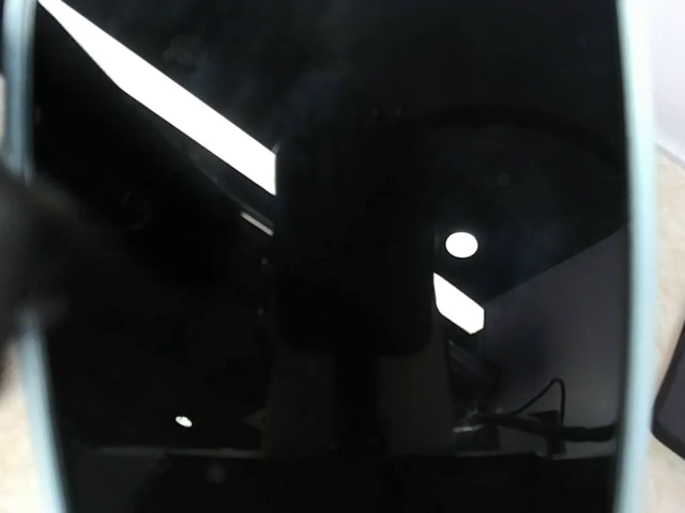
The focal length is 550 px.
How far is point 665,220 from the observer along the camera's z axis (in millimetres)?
421

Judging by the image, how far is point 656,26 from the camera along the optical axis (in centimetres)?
44.0

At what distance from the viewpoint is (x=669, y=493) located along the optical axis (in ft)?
0.929

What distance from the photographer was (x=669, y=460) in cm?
29.6

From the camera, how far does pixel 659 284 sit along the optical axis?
378mm
